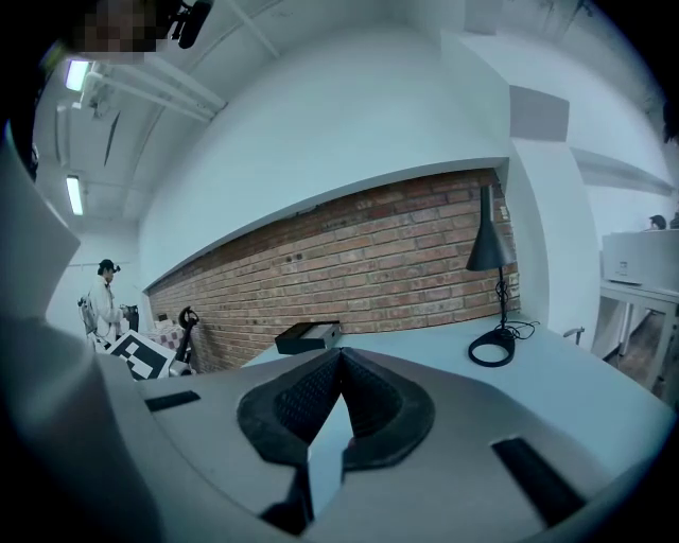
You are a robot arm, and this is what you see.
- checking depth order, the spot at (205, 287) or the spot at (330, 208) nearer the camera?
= spot at (330, 208)
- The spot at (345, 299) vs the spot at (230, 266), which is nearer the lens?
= spot at (345, 299)
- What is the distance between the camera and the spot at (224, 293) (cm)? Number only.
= 108.3
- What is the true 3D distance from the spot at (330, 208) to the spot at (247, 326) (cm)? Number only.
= 97.5
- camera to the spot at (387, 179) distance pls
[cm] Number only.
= 60.1
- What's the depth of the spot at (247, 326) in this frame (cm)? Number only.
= 101.6
